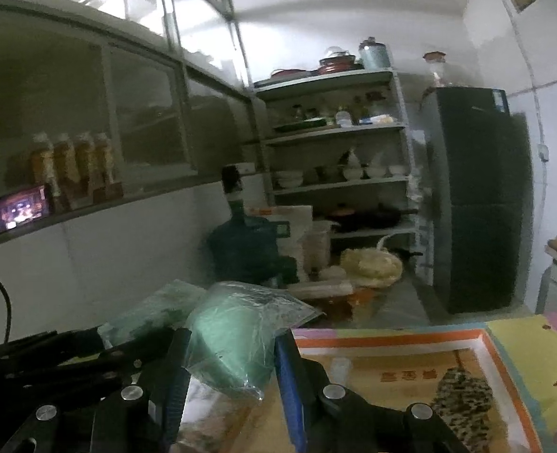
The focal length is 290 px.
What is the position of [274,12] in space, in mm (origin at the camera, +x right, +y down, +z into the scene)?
(45, -1833, 2025)

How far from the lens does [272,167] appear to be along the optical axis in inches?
85.90

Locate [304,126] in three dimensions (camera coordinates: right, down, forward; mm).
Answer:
(188, -665, 1875)

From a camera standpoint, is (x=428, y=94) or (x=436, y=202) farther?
(x=436, y=202)

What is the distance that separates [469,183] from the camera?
1516 mm

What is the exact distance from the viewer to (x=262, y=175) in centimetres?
193.9

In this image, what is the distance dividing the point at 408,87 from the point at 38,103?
2274 mm

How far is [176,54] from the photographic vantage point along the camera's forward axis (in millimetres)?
1129

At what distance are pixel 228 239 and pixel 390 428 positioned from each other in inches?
39.70

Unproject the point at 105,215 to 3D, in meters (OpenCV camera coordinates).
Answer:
(-0.407, -0.036, 0.613)

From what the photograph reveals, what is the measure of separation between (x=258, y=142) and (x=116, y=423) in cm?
200.7

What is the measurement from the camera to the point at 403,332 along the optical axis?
1.179 feet

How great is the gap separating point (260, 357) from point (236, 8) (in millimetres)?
2821

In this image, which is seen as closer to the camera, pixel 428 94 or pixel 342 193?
pixel 428 94

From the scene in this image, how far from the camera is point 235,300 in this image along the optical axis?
125 millimetres

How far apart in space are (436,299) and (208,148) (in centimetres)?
184.0

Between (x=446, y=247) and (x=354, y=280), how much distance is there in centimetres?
94.9

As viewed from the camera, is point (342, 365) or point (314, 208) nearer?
point (342, 365)

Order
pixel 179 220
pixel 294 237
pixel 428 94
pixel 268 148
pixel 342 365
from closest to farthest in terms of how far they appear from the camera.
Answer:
pixel 342 365
pixel 179 220
pixel 294 237
pixel 428 94
pixel 268 148

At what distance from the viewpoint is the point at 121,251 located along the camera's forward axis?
0.653 metres

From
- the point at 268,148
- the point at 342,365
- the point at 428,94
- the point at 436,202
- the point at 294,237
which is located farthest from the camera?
the point at 268,148

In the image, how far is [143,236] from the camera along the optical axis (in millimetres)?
746

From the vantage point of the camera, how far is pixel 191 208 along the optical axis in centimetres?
101.5
